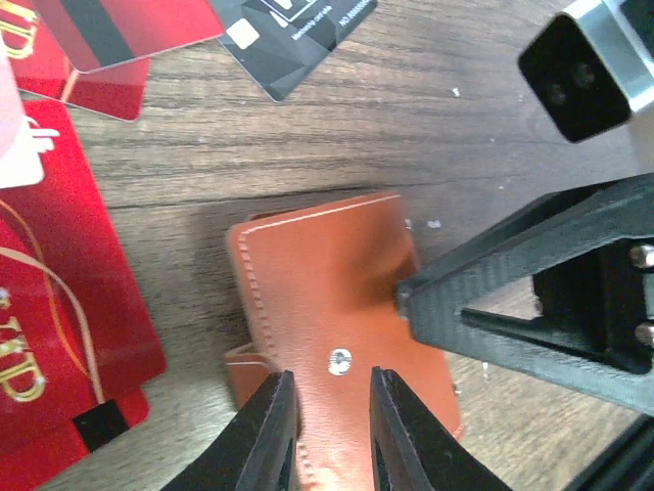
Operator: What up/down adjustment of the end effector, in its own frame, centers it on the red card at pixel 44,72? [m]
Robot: 0.070 m up.
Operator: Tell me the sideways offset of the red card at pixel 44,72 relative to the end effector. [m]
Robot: 0.083 m to the left.
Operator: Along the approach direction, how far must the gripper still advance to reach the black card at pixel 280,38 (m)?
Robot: 0.108 m.
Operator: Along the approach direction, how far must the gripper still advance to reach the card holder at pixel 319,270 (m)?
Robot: 0.049 m.
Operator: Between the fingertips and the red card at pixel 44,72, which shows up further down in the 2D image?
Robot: The fingertips.
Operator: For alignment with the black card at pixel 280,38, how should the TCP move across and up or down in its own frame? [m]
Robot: 0.021 m to the left; 0.081 m up.
